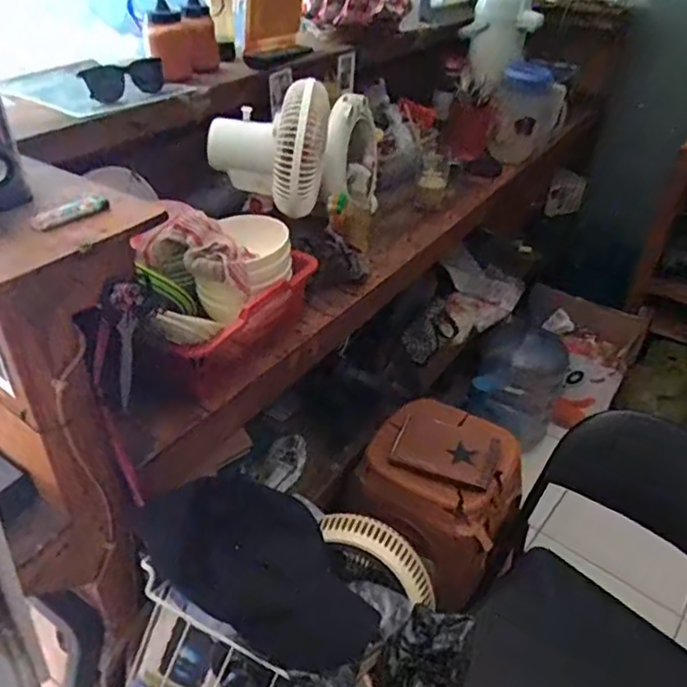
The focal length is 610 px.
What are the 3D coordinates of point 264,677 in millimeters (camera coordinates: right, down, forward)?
(-82, 344, 628)

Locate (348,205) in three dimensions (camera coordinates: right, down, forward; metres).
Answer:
(0.009, -0.259, 1.150)

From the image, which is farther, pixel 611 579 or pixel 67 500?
pixel 611 579

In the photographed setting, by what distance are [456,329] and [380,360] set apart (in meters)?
0.256

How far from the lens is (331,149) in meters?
1.108

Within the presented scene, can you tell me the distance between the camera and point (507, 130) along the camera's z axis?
5.226 ft

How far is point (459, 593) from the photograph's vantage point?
121.1 centimetres

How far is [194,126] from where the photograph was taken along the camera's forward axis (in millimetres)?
992

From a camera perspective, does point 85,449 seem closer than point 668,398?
Yes

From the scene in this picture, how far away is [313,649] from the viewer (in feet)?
2.076

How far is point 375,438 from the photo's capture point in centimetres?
126.6

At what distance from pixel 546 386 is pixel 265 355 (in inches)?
46.17

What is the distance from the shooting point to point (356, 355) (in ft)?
4.910

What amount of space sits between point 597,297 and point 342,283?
54.58 inches

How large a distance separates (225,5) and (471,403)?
1.151m

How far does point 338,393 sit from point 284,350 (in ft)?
1.259

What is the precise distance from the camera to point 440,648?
2.105 feet

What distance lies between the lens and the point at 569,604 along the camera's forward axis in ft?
3.851

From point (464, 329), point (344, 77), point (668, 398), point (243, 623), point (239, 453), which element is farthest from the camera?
point (668, 398)

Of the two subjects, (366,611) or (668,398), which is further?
(668,398)

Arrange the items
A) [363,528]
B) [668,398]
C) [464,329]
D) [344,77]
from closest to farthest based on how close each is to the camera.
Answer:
[363,528] < [344,77] < [464,329] < [668,398]

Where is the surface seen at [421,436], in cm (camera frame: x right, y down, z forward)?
(16.3, 19.4, 126.7)

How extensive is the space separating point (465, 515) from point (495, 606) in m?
0.213
